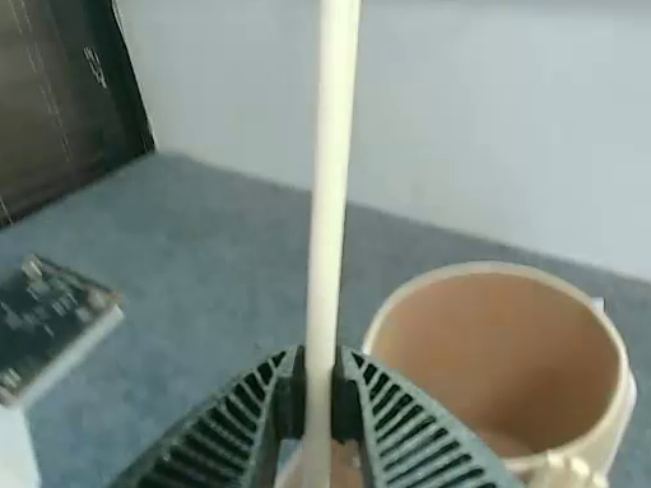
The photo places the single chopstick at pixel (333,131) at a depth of 11.0cm.
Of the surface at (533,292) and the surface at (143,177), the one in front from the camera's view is the surface at (533,292).
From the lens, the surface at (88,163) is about 70.7cm away.
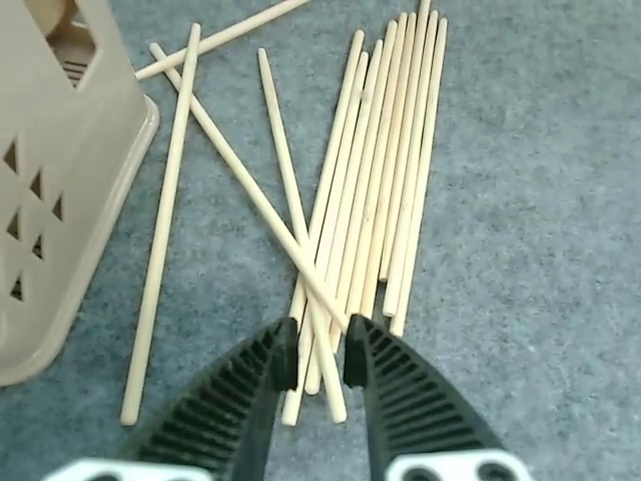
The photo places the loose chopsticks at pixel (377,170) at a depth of 21.4cm.
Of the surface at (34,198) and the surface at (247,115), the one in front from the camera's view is the surface at (34,198).
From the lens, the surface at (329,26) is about 25.9cm away.
